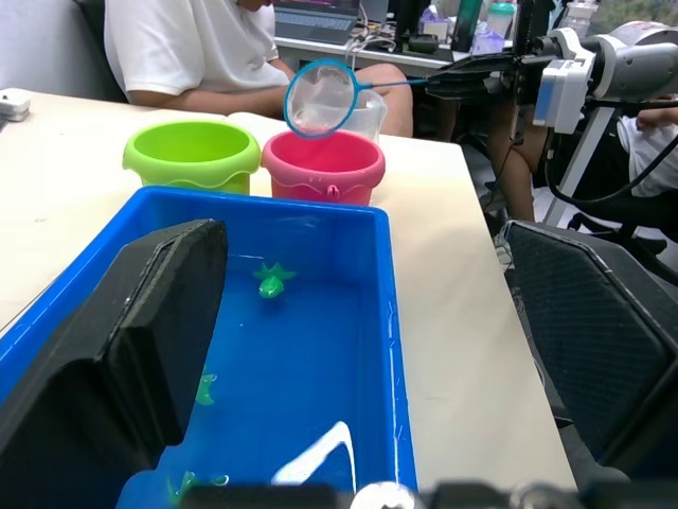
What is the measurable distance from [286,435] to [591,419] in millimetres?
197

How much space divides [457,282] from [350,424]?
0.651ft

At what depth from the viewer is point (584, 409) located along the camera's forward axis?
7.1cm

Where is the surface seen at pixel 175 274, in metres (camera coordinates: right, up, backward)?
(-0.026, -0.003, -0.066)

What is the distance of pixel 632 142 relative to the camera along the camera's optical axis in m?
1.223

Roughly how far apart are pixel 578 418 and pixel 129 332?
7.5 centimetres

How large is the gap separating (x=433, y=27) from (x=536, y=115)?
1.168 m

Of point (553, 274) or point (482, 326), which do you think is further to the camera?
point (482, 326)

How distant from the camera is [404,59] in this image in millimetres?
1143

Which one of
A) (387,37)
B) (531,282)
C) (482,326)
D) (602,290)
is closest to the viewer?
(602,290)

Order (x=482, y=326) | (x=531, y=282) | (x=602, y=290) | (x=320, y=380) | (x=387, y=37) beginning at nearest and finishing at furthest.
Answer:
(x=602, y=290), (x=531, y=282), (x=320, y=380), (x=482, y=326), (x=387, y=37)

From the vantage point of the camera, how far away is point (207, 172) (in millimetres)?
342

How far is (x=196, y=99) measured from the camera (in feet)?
2.631

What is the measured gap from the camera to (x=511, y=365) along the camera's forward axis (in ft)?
1.045

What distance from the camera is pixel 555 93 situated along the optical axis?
0.309 m

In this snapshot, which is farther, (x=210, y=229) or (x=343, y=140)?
(x=343, y=140)

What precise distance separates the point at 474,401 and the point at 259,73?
867 mm

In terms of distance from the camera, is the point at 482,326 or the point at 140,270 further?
the point at 482,326

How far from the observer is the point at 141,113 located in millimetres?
682

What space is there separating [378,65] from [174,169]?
85.4 cm

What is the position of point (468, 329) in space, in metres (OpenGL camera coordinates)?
(0.110, -0.063, -0.346)

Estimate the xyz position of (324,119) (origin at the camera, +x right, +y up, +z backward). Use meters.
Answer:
(-0.012, 0.134, -0.417)

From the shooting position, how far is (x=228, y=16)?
82.3cm
